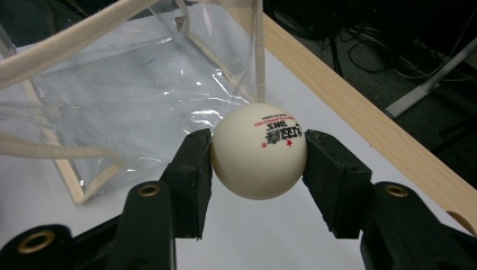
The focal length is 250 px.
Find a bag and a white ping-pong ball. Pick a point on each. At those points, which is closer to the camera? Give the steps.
Bag: at (119, 86), depth ≈ 33.7 cm
White ping-pong ball: at (259, 142), depth ≈ 8.0 cm
Comparison: 8.0 < 33.7
Closer to the camera: white ping-pong ball
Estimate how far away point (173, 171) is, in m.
0.07
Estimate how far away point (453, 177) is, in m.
0.35
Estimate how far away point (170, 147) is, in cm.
29.6
